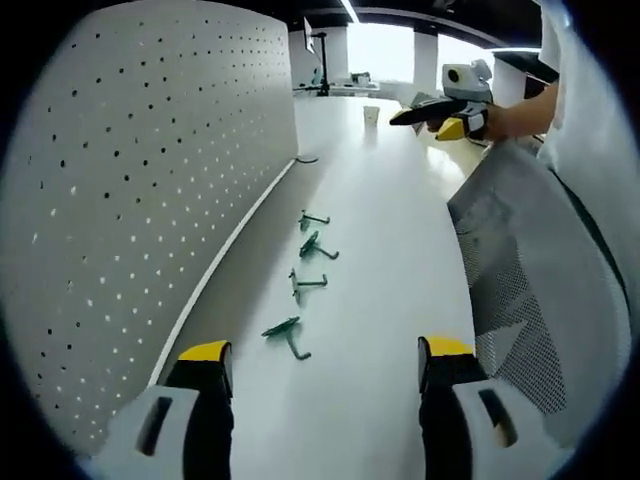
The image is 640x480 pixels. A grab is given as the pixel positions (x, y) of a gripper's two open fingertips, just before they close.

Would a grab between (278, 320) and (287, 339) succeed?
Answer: Yes

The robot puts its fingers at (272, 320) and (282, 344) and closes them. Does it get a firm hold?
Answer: Yes

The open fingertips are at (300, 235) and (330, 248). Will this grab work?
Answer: Yes

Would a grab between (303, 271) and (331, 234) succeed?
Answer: No

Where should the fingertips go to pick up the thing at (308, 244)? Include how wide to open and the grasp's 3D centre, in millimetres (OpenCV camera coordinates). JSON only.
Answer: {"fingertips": [[293, 266], [324, 231]], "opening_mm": 76, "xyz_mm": [-19, 5, 292]}

